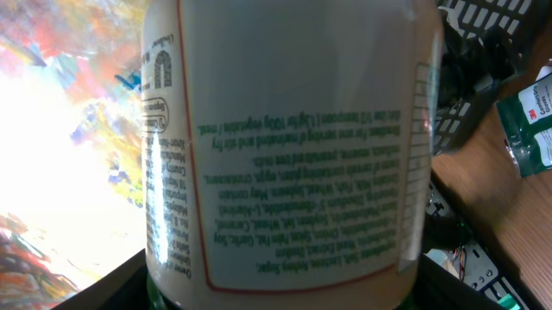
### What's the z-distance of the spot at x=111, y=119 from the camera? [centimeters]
That's 104.4 cm.

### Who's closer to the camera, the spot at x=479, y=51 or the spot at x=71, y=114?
The spot at x=479, y=51 is nearer.

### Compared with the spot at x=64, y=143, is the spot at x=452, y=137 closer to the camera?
yep

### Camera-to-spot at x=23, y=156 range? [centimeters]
113.4 cm or so.

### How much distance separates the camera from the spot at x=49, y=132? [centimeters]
That's 107.1 cm.

